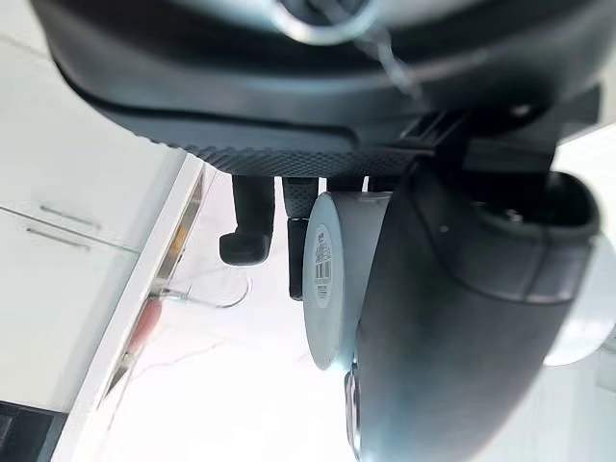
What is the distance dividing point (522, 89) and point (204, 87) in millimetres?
48

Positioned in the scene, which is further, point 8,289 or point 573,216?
point 8,289

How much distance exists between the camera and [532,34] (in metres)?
0.037

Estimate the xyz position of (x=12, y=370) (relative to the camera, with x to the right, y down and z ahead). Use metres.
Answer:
(-0.724, 0.290, 0.654)

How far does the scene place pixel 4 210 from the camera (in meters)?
0.661

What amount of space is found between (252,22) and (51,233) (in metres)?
0.923

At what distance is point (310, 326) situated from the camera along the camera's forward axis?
0.382 feet

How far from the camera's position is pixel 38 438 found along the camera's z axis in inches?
25.95

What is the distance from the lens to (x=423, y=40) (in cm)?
4.0

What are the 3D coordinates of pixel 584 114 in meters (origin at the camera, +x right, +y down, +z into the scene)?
(0.040, -0.020, 0.044)

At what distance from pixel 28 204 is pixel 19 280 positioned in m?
0.181

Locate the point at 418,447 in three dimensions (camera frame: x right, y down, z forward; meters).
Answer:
(0.020, 0.042, 0.060)

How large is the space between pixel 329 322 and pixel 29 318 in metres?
0.917

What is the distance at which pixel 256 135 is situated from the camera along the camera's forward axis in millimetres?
56

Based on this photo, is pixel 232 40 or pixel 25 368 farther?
pixel 25 368

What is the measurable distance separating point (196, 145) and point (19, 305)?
0.927 m

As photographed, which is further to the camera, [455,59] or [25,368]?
[25,368]

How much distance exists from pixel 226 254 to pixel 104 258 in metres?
0.785

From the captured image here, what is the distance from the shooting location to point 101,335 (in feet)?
2.369

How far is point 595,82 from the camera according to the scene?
4.2 centimetres

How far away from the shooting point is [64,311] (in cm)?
70.0
